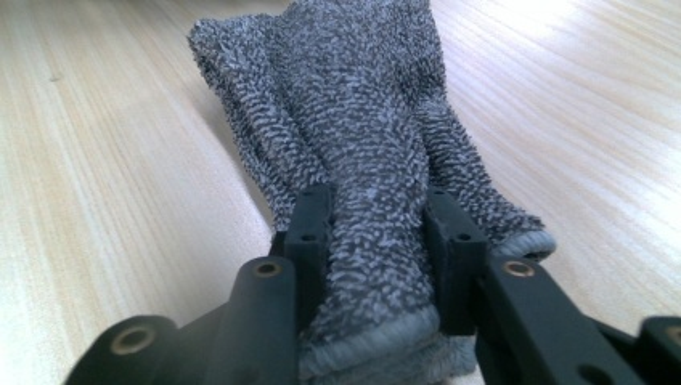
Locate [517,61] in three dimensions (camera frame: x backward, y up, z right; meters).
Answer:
(-0.170, 0.064, 0.087)

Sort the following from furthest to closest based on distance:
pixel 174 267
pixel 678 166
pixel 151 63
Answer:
pixel 151 63 > pixel 678 166 > pixel 174 267

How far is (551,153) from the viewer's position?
0.456 ft

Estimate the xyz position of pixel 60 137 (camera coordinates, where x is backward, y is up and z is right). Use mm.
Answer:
(-139, 22, -112)

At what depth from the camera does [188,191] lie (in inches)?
4.97

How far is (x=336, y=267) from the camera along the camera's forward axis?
0.076 metres

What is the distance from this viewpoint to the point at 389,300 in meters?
0.072

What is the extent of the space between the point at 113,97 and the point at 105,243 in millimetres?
73

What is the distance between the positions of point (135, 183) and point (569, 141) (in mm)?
171

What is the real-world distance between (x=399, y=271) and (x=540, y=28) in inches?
7.07

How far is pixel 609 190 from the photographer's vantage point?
13.0 cm

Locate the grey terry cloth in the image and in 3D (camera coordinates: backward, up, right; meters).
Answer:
[354, 137], at (-0.097, 0.015, 0.004)

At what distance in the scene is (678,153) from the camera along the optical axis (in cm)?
14.0

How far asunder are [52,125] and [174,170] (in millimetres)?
60

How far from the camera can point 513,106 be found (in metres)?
0.153

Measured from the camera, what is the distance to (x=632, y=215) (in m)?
0.124

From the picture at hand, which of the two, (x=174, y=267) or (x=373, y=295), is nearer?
(x=373, y=295)

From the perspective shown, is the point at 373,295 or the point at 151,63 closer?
the point at 373,295
